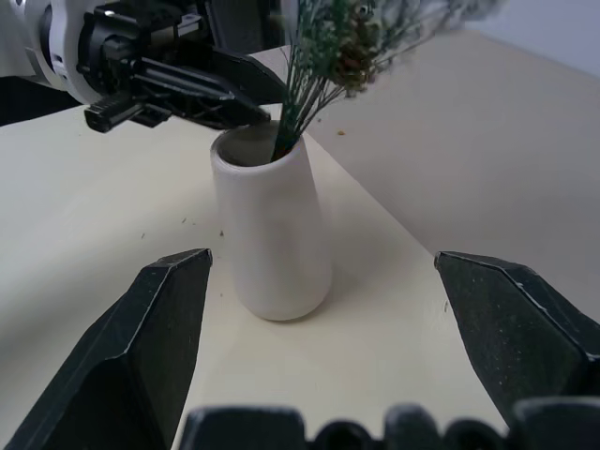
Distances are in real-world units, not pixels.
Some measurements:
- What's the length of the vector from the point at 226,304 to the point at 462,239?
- ~0.216 m
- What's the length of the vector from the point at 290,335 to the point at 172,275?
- ~0.216 m
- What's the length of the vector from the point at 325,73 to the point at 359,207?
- ~0.211 m
